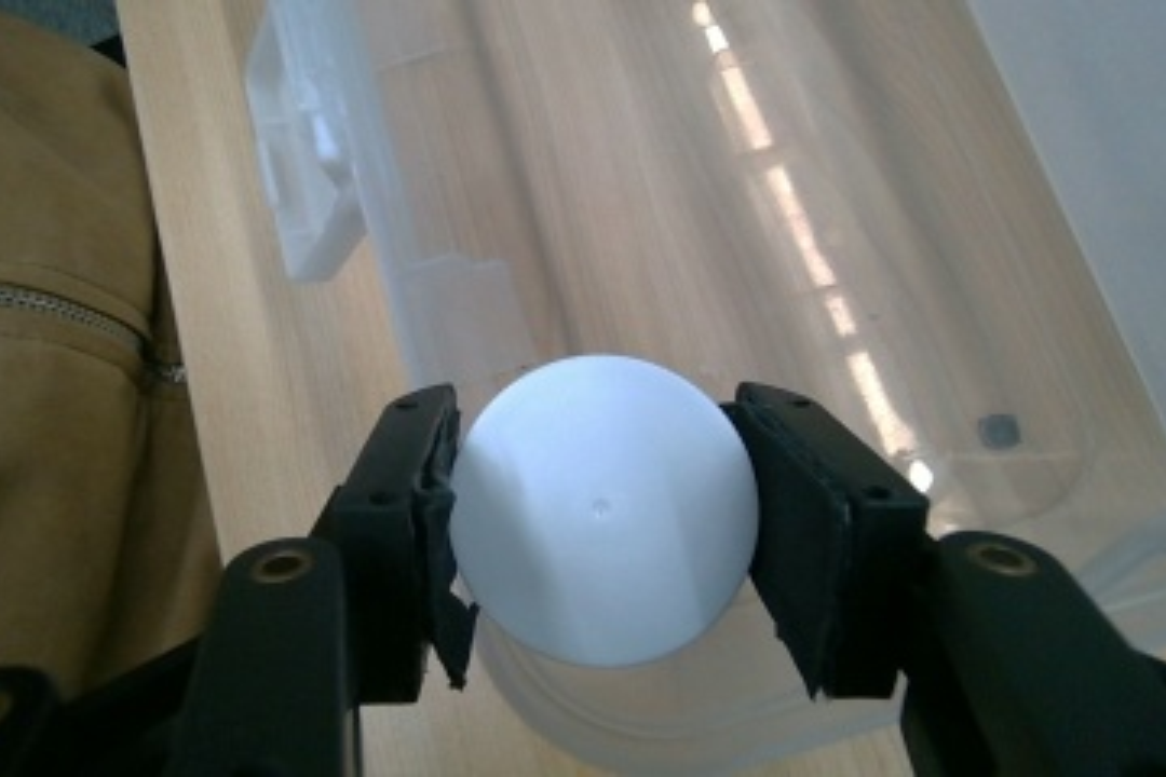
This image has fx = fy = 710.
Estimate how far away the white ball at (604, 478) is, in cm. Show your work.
Physical size ~ 3.4 cm
Opposite edges: (604, 357), (604, 665)
Size in pixels = 665 - 357 = 308 px
Depth = focal length * physical size / size in pixels = 710 * 3.4 / 308 = 7.8 cm
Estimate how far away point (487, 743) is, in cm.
21.2
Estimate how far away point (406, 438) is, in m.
0.086
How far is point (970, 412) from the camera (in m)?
0.220
